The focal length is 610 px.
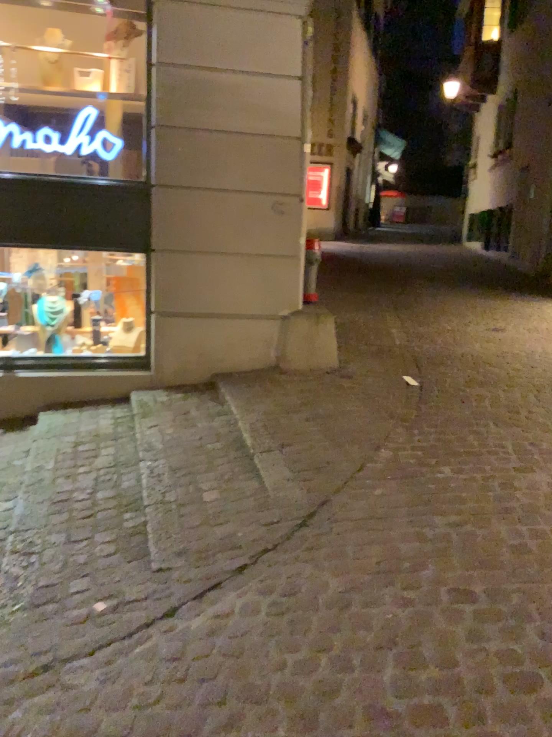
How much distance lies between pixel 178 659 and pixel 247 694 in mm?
303

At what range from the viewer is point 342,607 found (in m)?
2.15

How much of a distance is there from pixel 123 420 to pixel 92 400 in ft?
1.90

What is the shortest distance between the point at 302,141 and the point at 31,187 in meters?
2.01

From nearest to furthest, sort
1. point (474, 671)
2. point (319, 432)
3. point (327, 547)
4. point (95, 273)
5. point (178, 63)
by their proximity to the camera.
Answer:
point (474, 671)
point (327, 547)
point (319, 432)
point (178, 63)
point (95, 273)

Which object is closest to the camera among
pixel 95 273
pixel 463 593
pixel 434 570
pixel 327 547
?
pixel 463 593

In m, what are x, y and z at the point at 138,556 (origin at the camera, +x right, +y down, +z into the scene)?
(-0.59, 0.84, 2.62)

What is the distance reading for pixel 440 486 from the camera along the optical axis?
299cm

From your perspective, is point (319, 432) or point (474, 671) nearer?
point (474, 671)

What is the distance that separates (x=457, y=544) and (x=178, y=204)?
3180mm

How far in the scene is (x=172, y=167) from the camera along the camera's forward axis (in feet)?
14.8

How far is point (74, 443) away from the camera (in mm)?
3893

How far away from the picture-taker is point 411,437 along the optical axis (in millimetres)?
3607

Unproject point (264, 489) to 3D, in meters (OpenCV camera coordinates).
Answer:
(-0.05, 0.65, 3.10)

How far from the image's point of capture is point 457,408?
13.2 feet

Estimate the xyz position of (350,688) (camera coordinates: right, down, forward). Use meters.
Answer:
(0.22, 0.95, 1.78)

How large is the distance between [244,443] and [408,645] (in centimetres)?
183

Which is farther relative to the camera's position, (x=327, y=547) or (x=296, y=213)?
(x=296, y=213)

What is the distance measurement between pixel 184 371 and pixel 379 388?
152cm

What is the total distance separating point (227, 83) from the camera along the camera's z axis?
445 centimetres

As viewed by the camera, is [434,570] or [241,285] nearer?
[434,570]

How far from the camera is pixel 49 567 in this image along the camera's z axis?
2.59 meters

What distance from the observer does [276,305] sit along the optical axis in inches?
192
